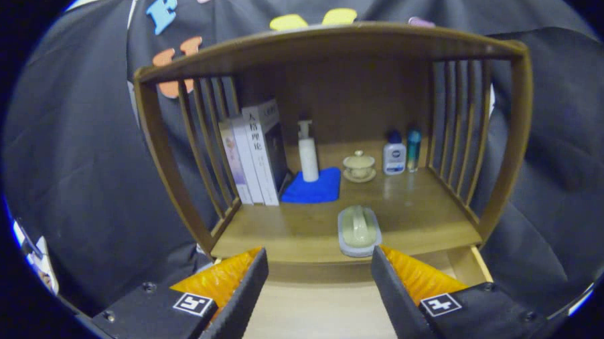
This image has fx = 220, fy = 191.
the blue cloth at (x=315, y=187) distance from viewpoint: 21.7 inches.
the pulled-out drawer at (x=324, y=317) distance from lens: 11.9 inches.
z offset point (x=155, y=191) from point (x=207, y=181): 22.2 inches.
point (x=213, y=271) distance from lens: 4.2 inches.
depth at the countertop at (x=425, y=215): 15.3 inches.
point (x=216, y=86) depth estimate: 17.7 inches.
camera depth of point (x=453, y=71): 14.0 inches.
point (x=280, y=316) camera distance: 12.3 inches.
